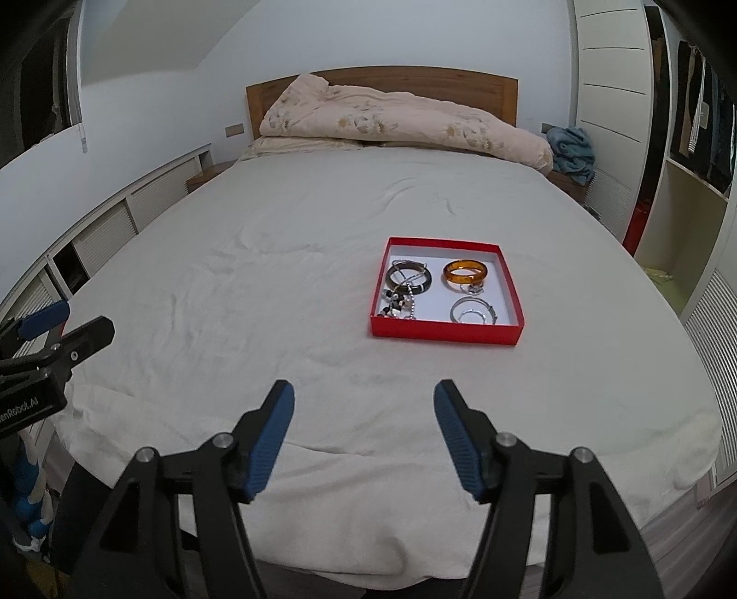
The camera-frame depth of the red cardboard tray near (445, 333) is 34.6 cm.
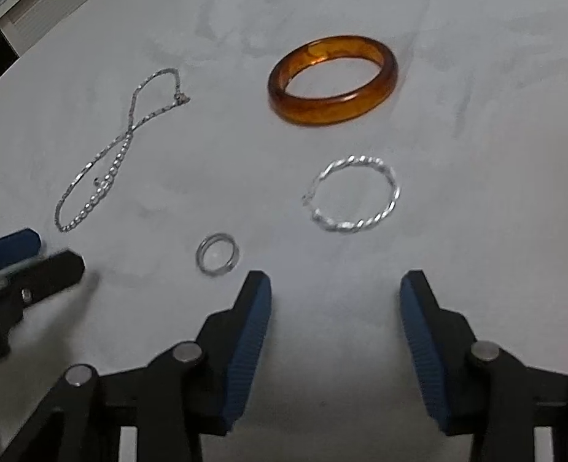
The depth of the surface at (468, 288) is 12.4 cm.
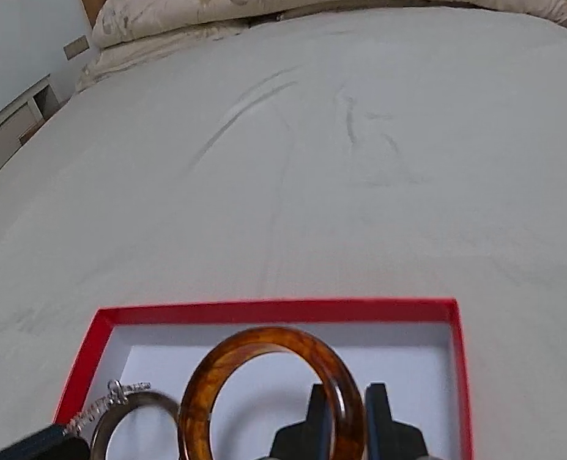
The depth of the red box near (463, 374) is 11.6 cm.
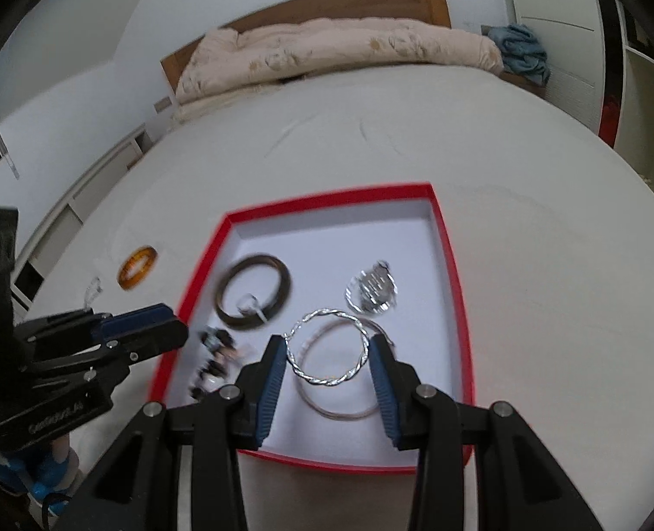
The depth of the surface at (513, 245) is 18.8 cm.
